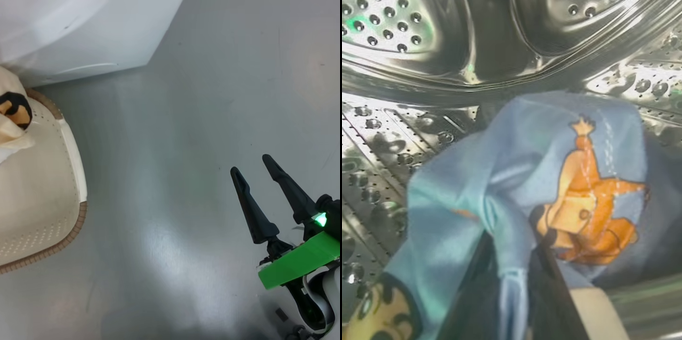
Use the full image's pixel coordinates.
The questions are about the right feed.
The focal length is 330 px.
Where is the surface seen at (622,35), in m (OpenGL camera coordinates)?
(0.105, 0.128, -0.311)

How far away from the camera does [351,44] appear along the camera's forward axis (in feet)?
0.979

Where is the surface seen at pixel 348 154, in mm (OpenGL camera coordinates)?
(-131, 12, -267)

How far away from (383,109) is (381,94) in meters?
0.017

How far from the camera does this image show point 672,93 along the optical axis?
27.2 cm

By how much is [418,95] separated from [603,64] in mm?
184

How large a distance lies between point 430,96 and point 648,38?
0.215 meters

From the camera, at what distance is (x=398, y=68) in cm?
32.0

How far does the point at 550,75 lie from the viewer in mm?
338

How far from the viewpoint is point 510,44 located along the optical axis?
0.317 m

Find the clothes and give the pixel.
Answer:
[529, 163]

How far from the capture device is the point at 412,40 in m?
0.307

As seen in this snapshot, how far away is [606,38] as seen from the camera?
1.036 ft

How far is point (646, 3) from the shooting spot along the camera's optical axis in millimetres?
294

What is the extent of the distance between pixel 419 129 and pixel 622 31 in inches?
8.35
